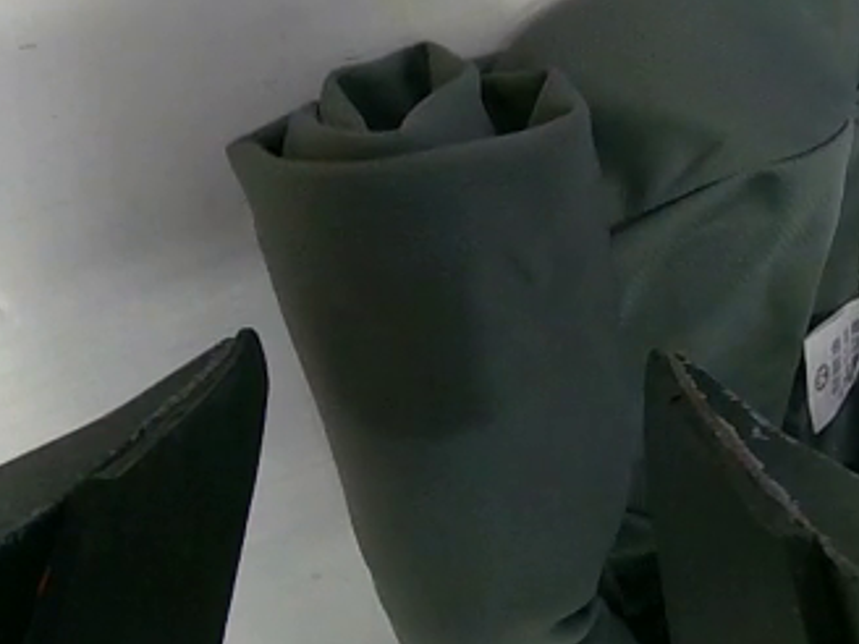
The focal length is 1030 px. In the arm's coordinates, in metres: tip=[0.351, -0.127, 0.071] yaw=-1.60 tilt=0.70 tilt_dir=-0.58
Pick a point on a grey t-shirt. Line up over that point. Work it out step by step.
Grey t-shirt: at (446, 320)
Where the gripper would land: (405, 319)
Offset right in the image ≈ 0.007 m
Offset up in the image ≈ -0.001 m
Image right, in the arm's axes = (cos(yaw), sin(yaw)) = (cos(-1.60), sin(-1.60)) = (-0.029, -1.000)
Image up, in the arm's axes = (-sin(yaw), cos(yaw)) = (1.000, -0.029)
Move = offset right × image right + offset up × image up = 0.007 × (-0.029, -1.000) + (-0.001) × (1.000, -0.029) = (-0.001, -0.007) m
New position = tip + move = (0.351, -0.127) + (-0.001, -0.007) = (0.350, -0.134) m
Distance to move = √((-0.001)² + (-0.007)²) = 0.007 m
Already lined up (within 0.02 m)? 0.007 < 0.02, so yes
